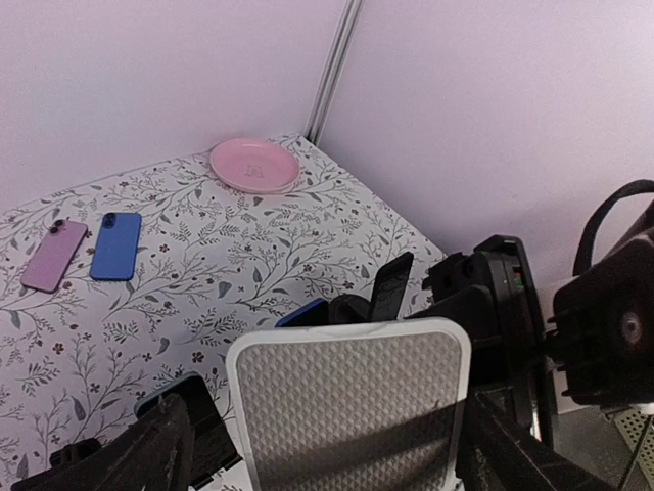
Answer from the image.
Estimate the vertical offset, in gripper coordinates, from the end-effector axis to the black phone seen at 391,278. Down: 0.145 m.
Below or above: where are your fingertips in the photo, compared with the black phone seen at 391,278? Below.
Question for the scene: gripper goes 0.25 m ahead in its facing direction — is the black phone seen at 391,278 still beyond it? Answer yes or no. Yes.
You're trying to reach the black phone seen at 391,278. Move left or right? Right.
